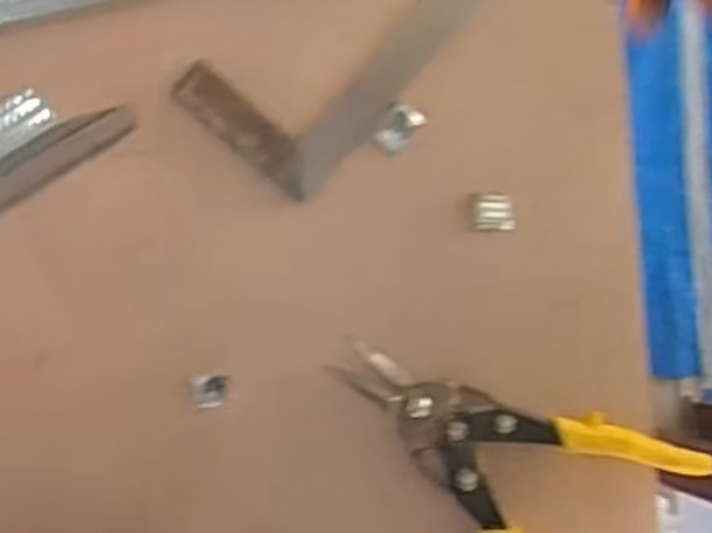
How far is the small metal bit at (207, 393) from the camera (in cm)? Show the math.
Edges: (191, 388), (228, 388)
Actual span: about 2.2 cm
Span in the image = 228 - 191 = 37 px
Focal length: about 990 px
Distance from the camera = focal length * actual span / span in the image = 990 * 2.2 / 37 = 58.9 cm
